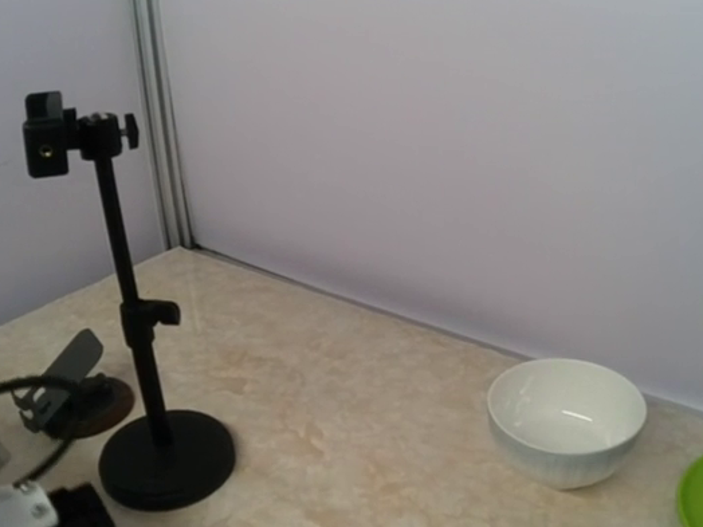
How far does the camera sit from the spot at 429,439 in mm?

559 millimeters from the camera.

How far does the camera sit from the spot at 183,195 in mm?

989 millimeters from the camera.

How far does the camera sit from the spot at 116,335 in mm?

747 millimeters from the camera.

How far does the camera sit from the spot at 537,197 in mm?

627 millimeters from the camera.

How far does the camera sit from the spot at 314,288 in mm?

858 millimeters from the camera.

